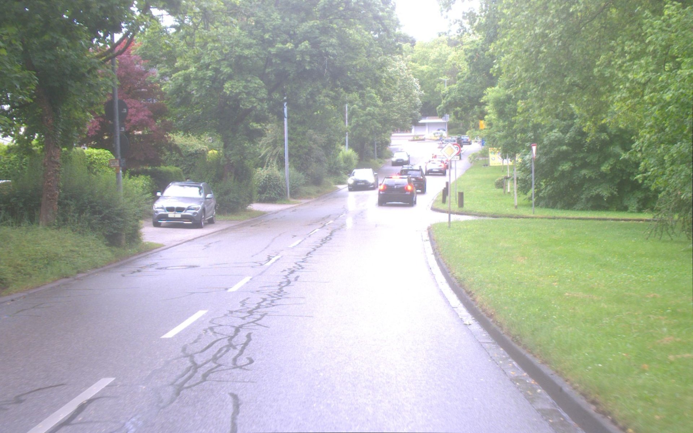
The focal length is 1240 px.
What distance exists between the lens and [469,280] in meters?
20.1

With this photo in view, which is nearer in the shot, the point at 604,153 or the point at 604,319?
the point at 604,319

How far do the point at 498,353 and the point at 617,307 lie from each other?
6.60 feet

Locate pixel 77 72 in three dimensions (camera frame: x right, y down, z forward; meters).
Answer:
(-5.78, -3.01, 26.77)

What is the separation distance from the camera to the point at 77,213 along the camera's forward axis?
91.4ft

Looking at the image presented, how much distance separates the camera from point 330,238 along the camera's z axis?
34897mm

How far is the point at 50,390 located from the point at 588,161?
48723mm

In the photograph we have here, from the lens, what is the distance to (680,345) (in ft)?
35.5

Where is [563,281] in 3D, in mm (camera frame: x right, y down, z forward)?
(3248, 1024, 18275)

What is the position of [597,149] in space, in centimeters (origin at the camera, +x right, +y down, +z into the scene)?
(1146, -282, 5604)

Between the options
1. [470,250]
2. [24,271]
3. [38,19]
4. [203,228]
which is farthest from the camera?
[203,228]

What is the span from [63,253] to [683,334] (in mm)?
15619

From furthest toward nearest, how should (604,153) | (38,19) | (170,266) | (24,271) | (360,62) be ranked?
(604,153) > (360,62) > (170,266) > (24,271) > (38,19)

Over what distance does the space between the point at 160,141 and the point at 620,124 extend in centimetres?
1853

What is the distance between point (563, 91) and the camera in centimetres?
3710

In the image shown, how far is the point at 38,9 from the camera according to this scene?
17.5 meters

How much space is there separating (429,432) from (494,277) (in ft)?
40.1

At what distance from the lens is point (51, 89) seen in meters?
27.1

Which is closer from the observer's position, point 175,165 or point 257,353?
point 257,353

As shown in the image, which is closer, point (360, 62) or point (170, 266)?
point (170, 266)

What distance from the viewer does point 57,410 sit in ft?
29.1

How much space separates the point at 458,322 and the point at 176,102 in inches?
1578

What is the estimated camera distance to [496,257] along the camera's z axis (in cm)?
2497
